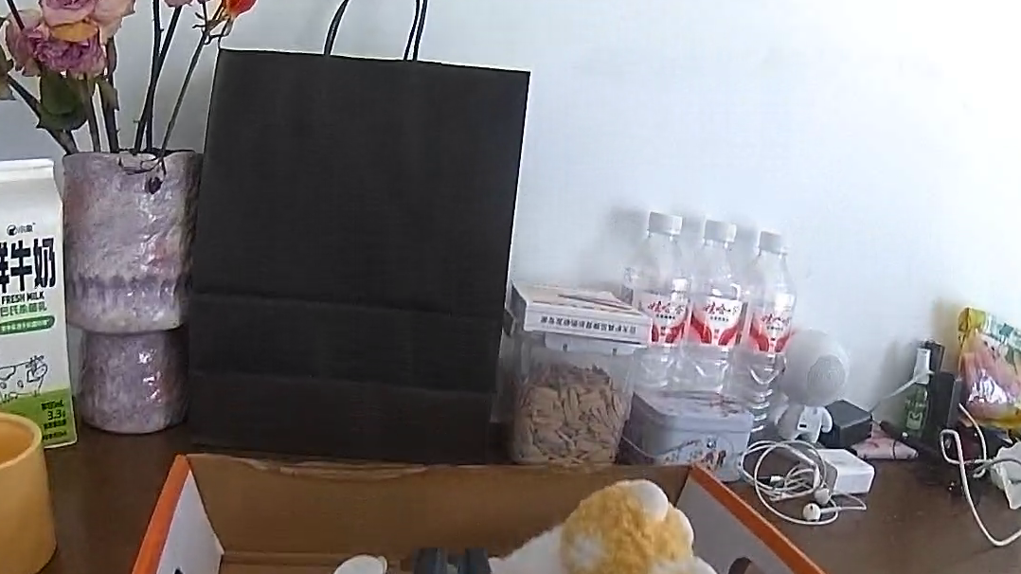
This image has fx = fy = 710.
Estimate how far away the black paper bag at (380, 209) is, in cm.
56.4
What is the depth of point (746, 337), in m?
0.669
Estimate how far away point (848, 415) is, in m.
0.719
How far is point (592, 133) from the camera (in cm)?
63.9
